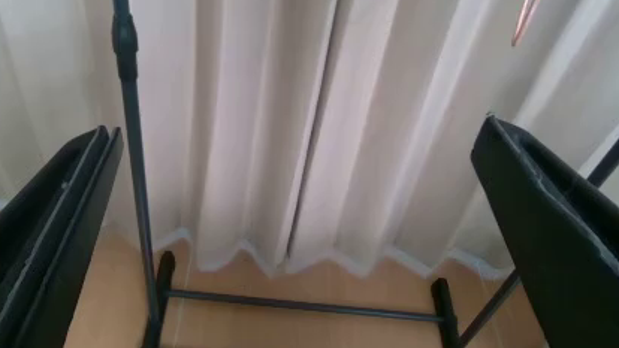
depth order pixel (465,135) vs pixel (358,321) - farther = Pixel (358,321)
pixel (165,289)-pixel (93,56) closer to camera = Pixel (93,56)
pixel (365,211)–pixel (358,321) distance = 0.3 metres
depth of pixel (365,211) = 1.3 metres
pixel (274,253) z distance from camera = 1.3 metres
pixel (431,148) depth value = 1.2 metres
